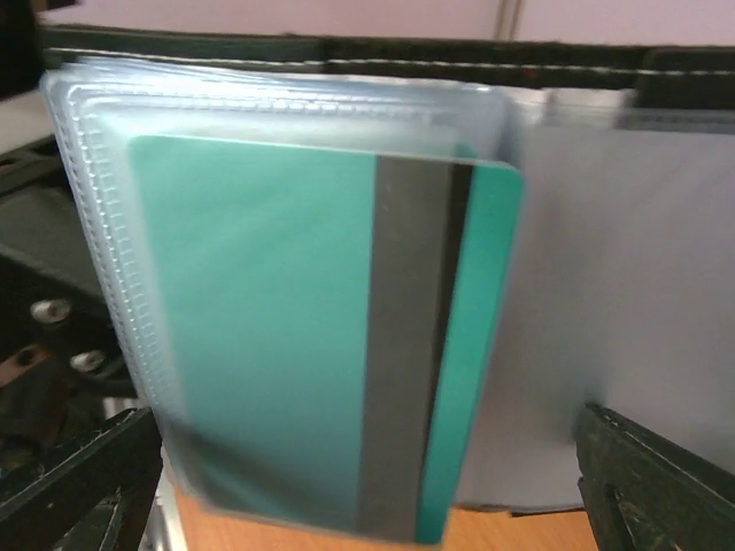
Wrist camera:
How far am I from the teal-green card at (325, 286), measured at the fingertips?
4.2 cm
